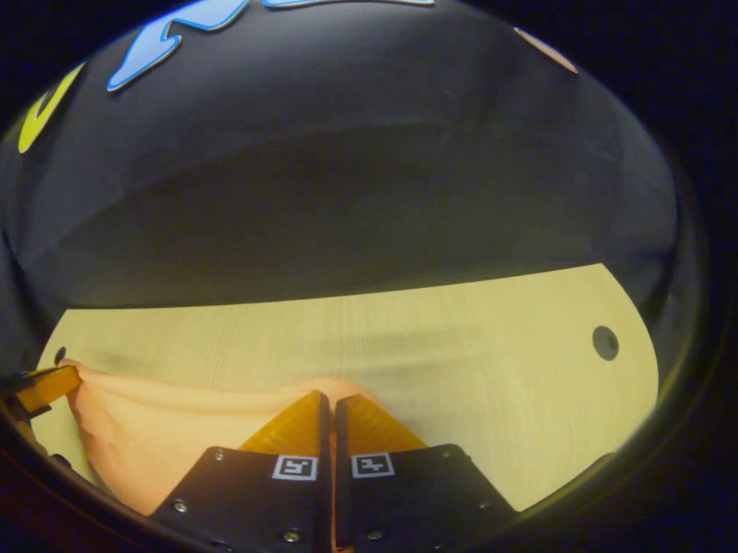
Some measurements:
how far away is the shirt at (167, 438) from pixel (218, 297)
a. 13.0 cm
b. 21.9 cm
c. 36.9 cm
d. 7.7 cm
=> b. 21.9 cm
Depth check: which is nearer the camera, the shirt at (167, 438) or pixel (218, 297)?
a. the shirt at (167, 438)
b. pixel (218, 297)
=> a. the shirt at (167, 438)
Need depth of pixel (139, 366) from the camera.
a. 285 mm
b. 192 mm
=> b. 192 mm
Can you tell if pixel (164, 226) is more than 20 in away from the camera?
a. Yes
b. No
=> b. No
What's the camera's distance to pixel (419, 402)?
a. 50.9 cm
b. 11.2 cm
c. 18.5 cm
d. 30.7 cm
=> c. 18.5 cm
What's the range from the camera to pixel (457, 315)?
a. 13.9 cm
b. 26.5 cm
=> b. 26.5 cm
